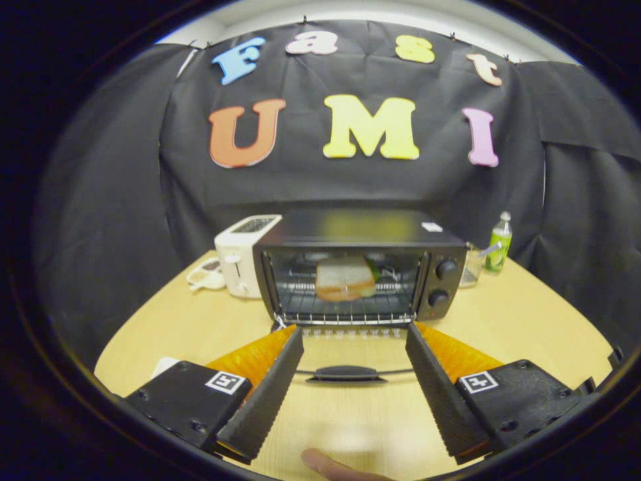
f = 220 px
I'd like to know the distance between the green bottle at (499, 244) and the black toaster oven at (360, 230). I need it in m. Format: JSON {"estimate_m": 0.319}
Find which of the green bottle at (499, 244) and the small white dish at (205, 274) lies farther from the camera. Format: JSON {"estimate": "small white dish"}
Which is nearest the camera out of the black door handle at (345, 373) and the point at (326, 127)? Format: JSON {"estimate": "black door handle at (345, 373)"}
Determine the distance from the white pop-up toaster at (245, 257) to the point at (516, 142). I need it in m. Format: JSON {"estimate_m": 1.181}
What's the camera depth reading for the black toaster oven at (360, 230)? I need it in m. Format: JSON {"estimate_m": 0.337}
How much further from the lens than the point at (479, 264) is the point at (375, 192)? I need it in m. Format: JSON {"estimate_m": 0.302}
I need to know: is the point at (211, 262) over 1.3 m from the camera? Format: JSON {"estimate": false}
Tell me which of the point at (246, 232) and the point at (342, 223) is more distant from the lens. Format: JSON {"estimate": "point at (246, 232)"}
